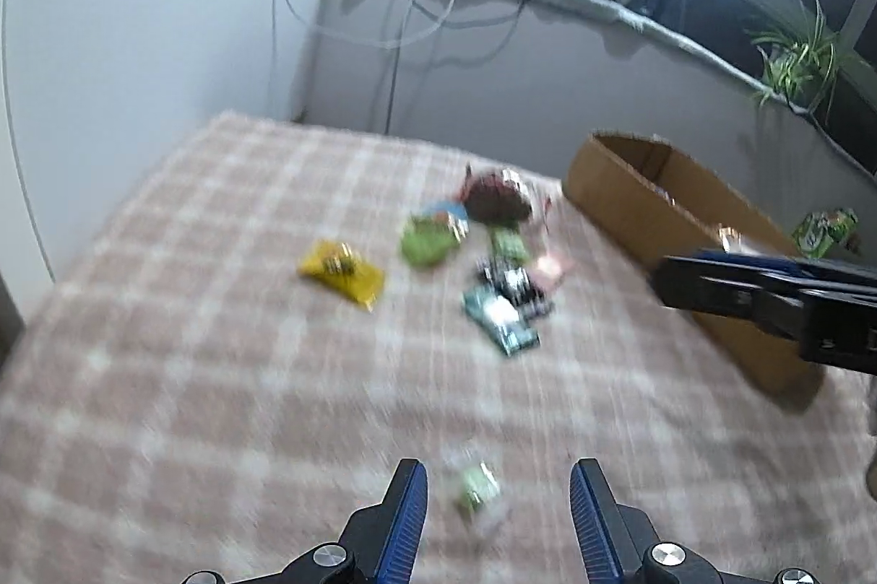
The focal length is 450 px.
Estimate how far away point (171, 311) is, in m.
0.178
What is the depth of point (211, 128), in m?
0.289
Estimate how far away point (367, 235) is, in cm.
26.1
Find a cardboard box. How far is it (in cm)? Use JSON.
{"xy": [617, 171], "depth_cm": 31.9}
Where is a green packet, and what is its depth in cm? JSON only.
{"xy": [485, 304], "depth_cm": 24.6}
